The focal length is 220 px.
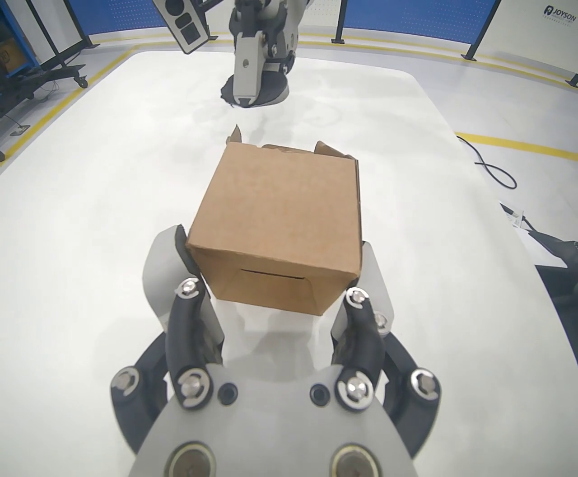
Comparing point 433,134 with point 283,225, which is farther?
point 433,134

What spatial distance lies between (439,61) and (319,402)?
10.711ft

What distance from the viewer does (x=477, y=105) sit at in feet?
5.18

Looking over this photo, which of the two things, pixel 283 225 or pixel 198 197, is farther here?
pixel 198 197

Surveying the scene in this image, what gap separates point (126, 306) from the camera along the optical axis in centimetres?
15.8

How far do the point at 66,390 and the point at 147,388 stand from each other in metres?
0.12

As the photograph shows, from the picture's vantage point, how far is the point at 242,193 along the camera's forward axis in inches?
4.48

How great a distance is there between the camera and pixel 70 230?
7.56 inches

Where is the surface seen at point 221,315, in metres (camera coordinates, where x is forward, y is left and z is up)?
(0.158, 0.040, -0.053)

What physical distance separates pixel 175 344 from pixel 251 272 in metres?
0.05

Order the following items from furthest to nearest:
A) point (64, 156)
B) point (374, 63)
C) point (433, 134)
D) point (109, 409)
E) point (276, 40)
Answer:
1. point (374, 63)
2. point (433, 134)
3. point (64, 156)
4. point (276, 40)
5. point (109, 409)

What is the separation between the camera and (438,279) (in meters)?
0.18

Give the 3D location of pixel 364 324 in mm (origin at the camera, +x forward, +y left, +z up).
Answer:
(78, -32, -30)

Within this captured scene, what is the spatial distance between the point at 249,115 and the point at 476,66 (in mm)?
3278

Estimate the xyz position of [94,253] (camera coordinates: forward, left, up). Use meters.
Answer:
(0.181, 0.158, -0.009)

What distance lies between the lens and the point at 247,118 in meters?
0.30

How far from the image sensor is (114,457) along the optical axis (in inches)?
4.33

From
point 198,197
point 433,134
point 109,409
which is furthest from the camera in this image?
point 433,134

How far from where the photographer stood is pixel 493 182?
1114 millimetres

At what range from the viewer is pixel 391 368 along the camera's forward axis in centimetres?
8.0

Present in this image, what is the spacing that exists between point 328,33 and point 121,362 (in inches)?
127.30

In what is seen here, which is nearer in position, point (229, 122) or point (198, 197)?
point (198, 197)

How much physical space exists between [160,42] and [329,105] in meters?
3.19
